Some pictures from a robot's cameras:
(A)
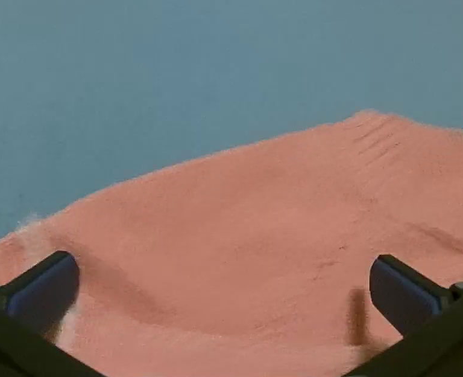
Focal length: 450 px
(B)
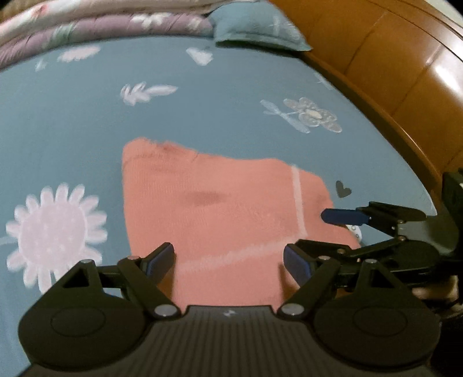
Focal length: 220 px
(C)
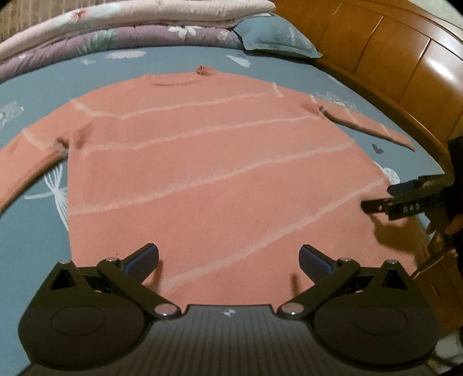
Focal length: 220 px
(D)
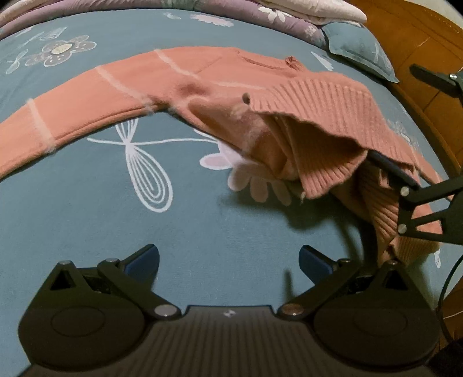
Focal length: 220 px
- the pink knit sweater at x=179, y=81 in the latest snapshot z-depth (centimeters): 25.5
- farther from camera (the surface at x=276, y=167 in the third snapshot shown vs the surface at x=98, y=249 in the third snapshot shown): surface at x=276, y=167 in the third snapshot shown
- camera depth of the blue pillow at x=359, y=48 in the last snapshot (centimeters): 62.2
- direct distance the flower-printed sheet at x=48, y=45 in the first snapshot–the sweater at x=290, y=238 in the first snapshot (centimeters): 14.9
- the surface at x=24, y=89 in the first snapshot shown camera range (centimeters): 18.6
